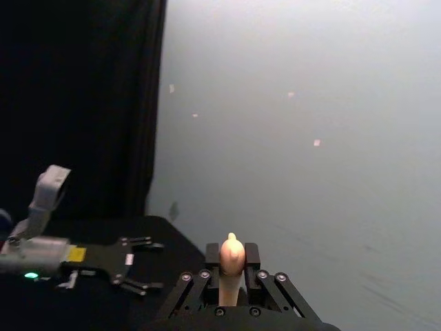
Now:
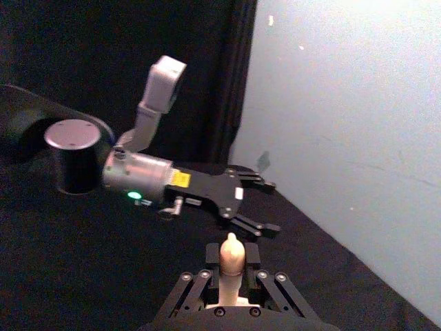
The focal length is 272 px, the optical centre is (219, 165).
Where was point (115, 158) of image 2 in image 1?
[10, 246]
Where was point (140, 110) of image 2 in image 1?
[31, 209]
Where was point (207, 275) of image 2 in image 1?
on the gripper
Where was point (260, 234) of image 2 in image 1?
[145, 293]
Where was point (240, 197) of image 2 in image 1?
[130, 263]
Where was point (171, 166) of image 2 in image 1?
[68, 243]
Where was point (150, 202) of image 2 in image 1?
[48, 278]
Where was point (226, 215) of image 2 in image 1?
[116, 281]
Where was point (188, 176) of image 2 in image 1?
[83, 250]
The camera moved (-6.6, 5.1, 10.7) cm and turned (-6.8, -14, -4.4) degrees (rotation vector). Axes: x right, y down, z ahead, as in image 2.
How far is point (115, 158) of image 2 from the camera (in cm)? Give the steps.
Same point in image 1: (10, 246)
Lens distortion: small
With the camera's turn undone = (10, 246) rotated by (6.8, 14, 4.4) degrees = (100, 192)
Parallax in y = 192 - 158 = 34 px
Pixels from centre = 192 - 165 = 27 px
Depth = (focal length · move down - pixels from centre · move ahead) / parallax = (272 · 5.1 - 27 · 10.7) / 34 = (1387.2 - 288.9) / 34 = 1098.3 / 34 = 32.3 cm
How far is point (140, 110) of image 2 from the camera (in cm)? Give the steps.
Same point in image 1: (31, 209)
Lens distortion: small
With the camera's turn undone = (31, 209) rotated by (6.8, 14, 4.4) degrees = (116, 163)
Parallax in y = 163 - 110 = 53 px
Pixels from centre = 163 - 165 = -2 px
Depth = (focal length · move down - pixels from centre · move ahead) / parallax = (272 · 5.1 - (-2) · 10.7) / 53 = (1387.2 - (-21.4)) / 53 = 1408.6 / 53 = 26.6 cm
